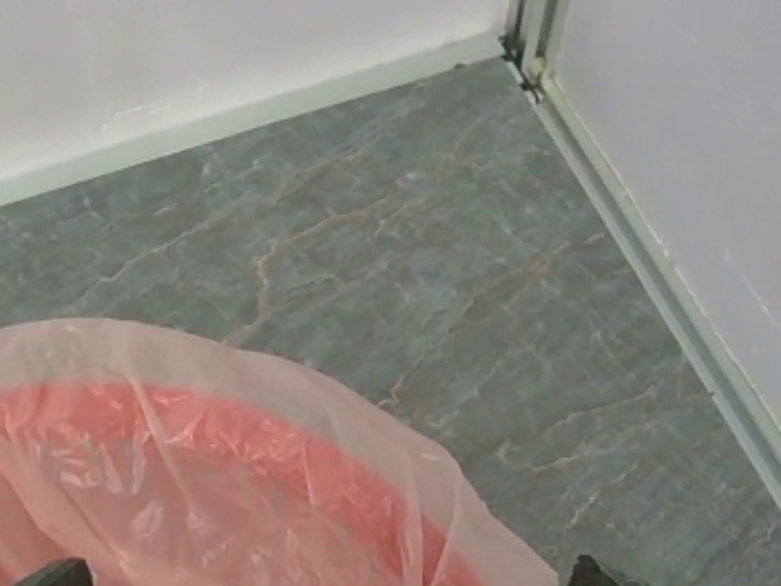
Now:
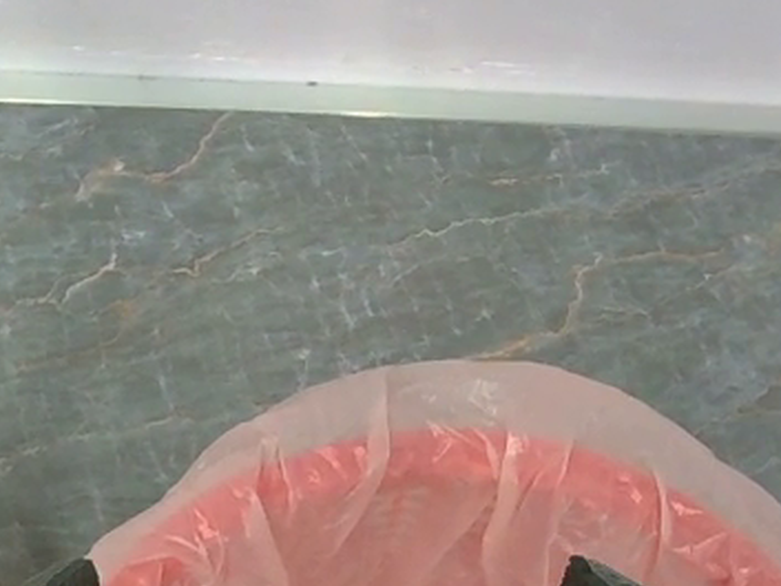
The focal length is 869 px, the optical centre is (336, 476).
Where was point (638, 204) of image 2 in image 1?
[298, 183]
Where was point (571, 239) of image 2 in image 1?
[244, 237]
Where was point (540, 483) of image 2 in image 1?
[13, 424]
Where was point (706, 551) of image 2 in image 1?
[195, 428]
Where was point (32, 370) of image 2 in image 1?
out of view
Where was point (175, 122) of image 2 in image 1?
out of view
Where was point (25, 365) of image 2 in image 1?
out of view
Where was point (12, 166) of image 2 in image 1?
out of view
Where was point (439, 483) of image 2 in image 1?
out of view
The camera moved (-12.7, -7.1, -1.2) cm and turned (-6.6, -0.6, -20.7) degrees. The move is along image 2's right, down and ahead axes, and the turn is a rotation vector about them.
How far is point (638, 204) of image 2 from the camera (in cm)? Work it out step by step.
Match in image 1: (298, 183)
Lens distortion: small
Corrected for the turn = (298, 183) rotated by (6.6, 0.6, 20.7) degrees = (435, 76)
Shift in x = 435 - 638 = -203 px
Pixels from centre = 435 - 336 = 99 px
Depth = (focal length * move right - pixels from centre * move ahead) / shift = (869 * (-12.7) - 99 * (-1.2)) / (-203) = (-11036.3 - (-118.8)) / (-203) = -10917.5 / (-203) = 53.8 cm
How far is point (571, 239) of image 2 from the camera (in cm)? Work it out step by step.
Match in image 1: (244, 237)
Lens distortion: small
Corrected for the turn = (244, 237) rotated by (6.6, 0.6, 20.7) degrees = (362, 111)
Shift in x = 362 - 571 = -209 px
Pixels from centre = 362 - 336 = 26 px
Depth = (focal length * move right - pixels from centre * move ahead) / shift = (869 * (-12.7) - 26 * (-1.2)) / (-209) = (-11036.3 - (-31.2)) / (-209) = -11005.1 / (-209) = 52.7 cm
